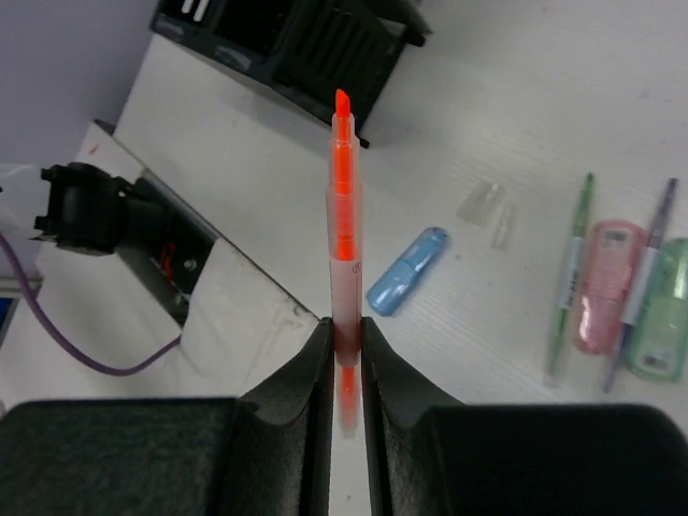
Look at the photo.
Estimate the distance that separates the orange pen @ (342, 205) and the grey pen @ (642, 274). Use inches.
9.3
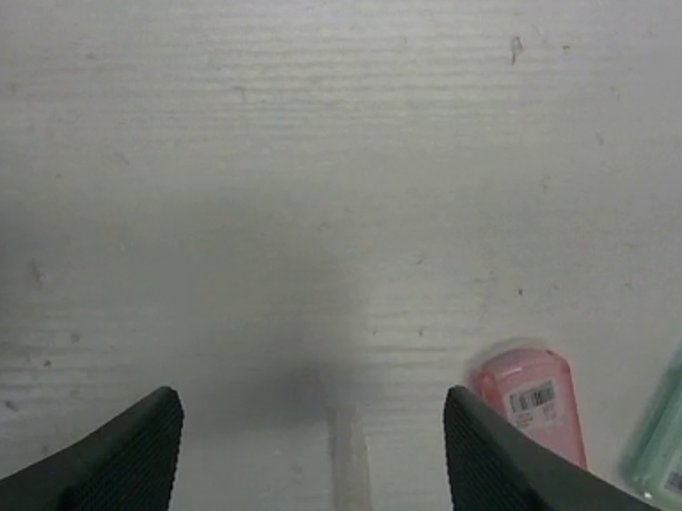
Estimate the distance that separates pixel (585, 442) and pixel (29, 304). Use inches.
6.7
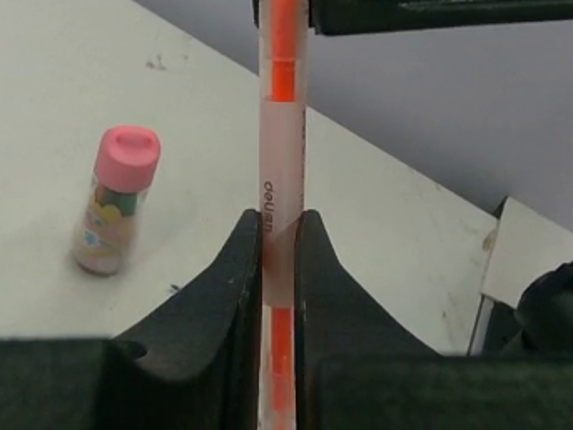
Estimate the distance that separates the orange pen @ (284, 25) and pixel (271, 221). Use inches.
1.6
